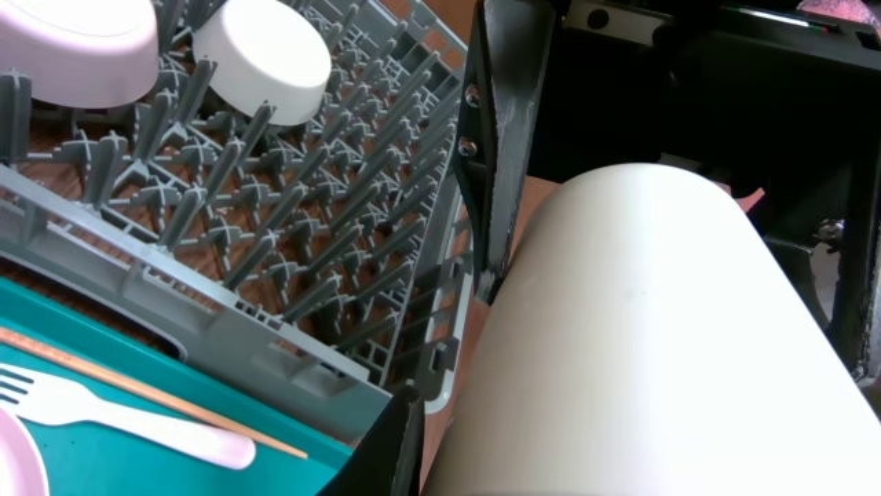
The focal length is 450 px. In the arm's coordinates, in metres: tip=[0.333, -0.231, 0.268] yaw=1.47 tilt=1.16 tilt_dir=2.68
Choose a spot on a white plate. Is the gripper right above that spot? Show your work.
White plate: pixel (25, 452)
Spot straight below the gripper: (436, 408)
Gap right in the picture ≈ -0.071 m
Gap up in the picture ≈ 0.013 m, ignoring height (the point only appears below the landing spot because of the viewpoint)
Picture right, in the arm's axes = (cos(yaw), sin(yaw)) = (cos(1.47), sin(1.47)) = (0.101, 0.995)
Picture up, in the arm's axes = (-sin(yaw), cos(yaw)) = (-0.995, 0.101)
Move = gap right · picture right + gap up · picture up = -0.071 · (0.101, 0.995) + 0.013 · (-0.995, 0.101) = (-0.020, -0.069) m
Goal = tip + move = (0.333, -0.231) + (-0.020, -0.069) = (0.313, -0.300) m
Length of the move = √((-0.020)² + (-0.069)²) = 0.072 m
Lined up (within 0.02 m)? 0.072 ≥ 0.02, so no
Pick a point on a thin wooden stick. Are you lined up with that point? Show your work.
Thin wooden stick: pixel (127, 383)
Spot straight below the gripper: (436, 408)
Gap right in the picture ≈ -0.038 m
Gap up in the picture ≈ 0.057 m
Picture right, in the arm's axes = (cos(yaw), sin(yaw)) = (cos(1.47), sin(1.47)) = (0.101, 0.995)
Picture up, in the arm's axes = (-sin(yaw), cos(yaw)) = (-0.995, 0.101)
Move = gap right · picture right + gap up · picture up = -0.038 · (0.101, 0.995) + 0.057 · (-0.995, 0.101) = (-0.061, -0.032) m
Goal = tip + move = (0.333, -0.231) + (-0.061, -0.032) = (0.272, -0.263) m
Length of the move = √((-0.061)² + (-0.032)²) = 0.069 m
Lined up (within 0.02 m)? 0.069 ≥ 0.02, so no
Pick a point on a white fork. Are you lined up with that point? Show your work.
White fork: pixel (52, 401)
Spot straight below the gripper: (436, 408)
Gap right in the picture ≈ -0.069 m
Gap up in the picture ≈ 0.040 m
Picture right, in the arm's axes = (cos(yaw), sin(yaw)) = (cos(1.47), sin(1.47)) = (0.101, 0.995)
Picture up, in the arm's axes = (-sin(yaw), cos(yaw)) = (-0.995, 0.101)
Move = gap right · picture right + gap up · picture up = -0.069 · (0.101, 0.995) + 0.040 · (-0.995, 0.101) = (-0.047, -0.065) m
Goal = tip + move = (0.333, -0.231) + (-0.047, -0.065) = (0.286, -0.296) m
Length of the move = √((-0.047)² + (-0.065)²) = 0.080 m
Lined up (within 0.02 m)? 0.080 ≥ 0.02, so no
